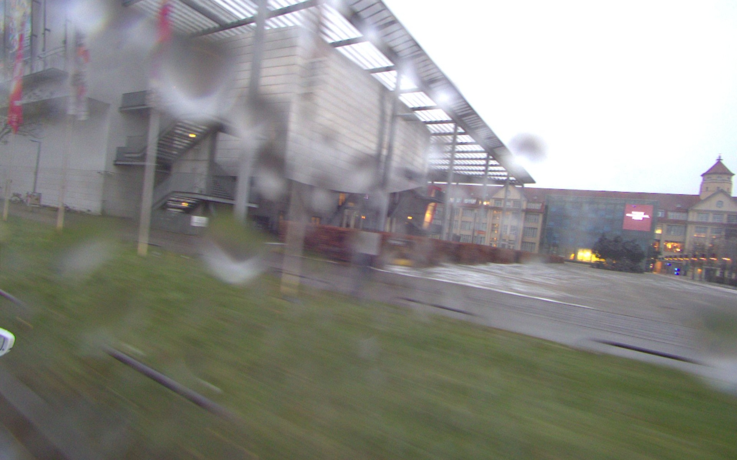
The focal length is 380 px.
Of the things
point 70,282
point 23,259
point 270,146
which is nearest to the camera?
point 70,282

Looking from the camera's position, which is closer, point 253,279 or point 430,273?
point 253,279

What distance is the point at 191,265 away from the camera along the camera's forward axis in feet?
30.9

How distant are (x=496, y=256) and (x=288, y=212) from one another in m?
25.9

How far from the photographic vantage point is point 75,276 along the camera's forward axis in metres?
6.49

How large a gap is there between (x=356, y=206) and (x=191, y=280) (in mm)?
46290

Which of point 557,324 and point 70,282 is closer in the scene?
point 70,282

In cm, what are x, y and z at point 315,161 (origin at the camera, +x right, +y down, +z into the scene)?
(-392, -548, 2720)

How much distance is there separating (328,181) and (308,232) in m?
13.8

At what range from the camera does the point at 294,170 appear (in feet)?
83.8

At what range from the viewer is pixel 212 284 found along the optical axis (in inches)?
284

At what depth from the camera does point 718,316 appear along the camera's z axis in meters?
12.3

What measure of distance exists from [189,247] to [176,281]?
322 inches

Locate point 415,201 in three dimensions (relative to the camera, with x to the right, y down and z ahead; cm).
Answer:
(601, -502, 5055)

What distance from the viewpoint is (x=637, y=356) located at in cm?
548

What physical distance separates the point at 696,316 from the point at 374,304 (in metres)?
10.8

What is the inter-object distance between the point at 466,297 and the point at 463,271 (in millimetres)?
7966

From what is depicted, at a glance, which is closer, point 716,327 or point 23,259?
point 23,259

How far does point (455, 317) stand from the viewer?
7155 mm

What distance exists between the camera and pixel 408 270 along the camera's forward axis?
35.1 feet

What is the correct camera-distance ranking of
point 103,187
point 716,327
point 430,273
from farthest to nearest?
point 103,187
point 430,273
point 716,327

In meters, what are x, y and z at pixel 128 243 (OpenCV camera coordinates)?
(-8.06, 0.09, 12.64)

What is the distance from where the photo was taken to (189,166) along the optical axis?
23.6 m
